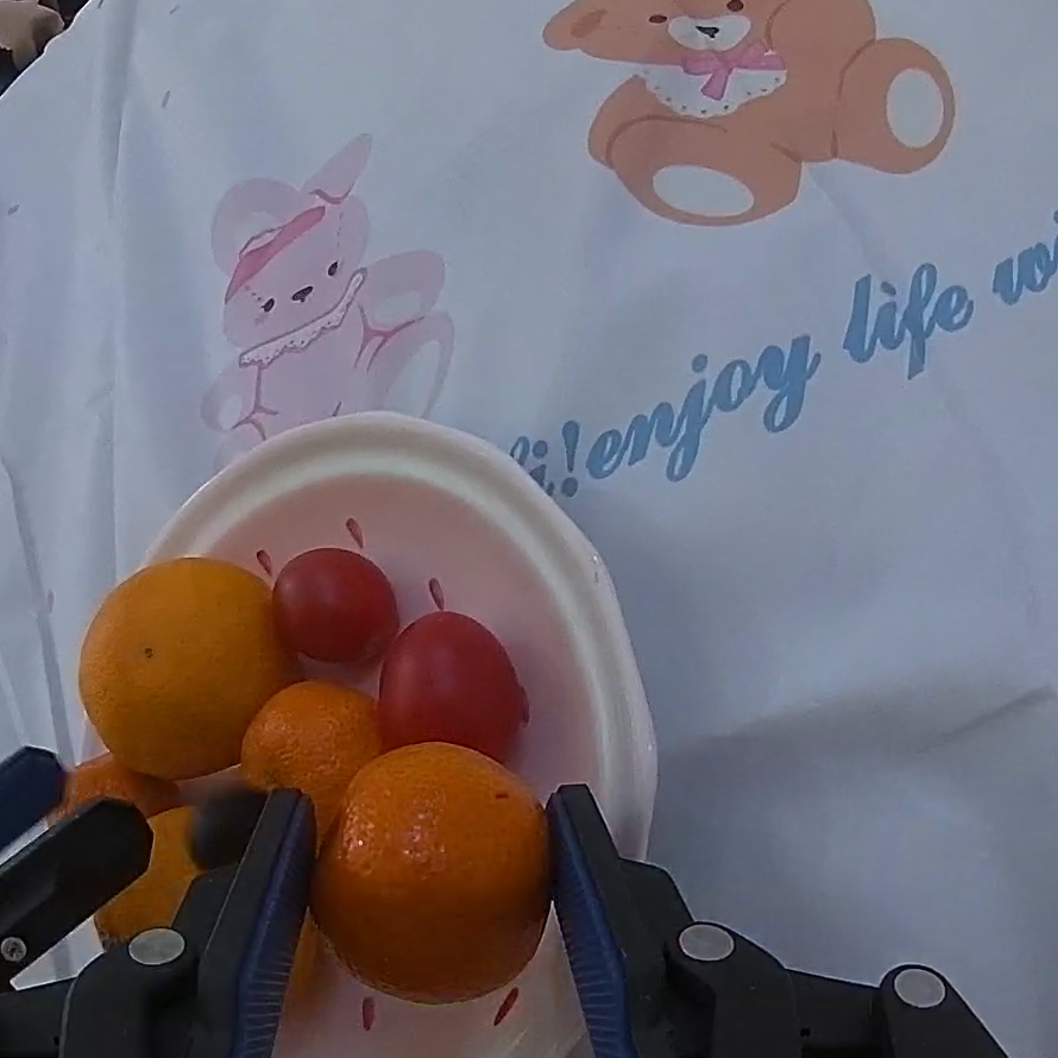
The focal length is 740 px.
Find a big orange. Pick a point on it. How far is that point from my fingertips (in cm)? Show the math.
Where the fingertips would meet: at (432, 824), depth ≈ 12.9 cm
Big orange: at (432, 869), depth ≈ 10.1 cm
Ahead = object depth − fingertip depth = 10.1 − 12.9 = -2.8 cm
Right of the fingertips ≈ 0.0 cm
Down from the fingertips ≈ -0.1 cm
Distance = √(ahead² + right² + down²) = √((-2.8)² + 0.0² + (-0.1)²) = 2.8 cm
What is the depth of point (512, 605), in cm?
16.3
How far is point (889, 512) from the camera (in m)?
0.118
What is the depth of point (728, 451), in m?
0.141
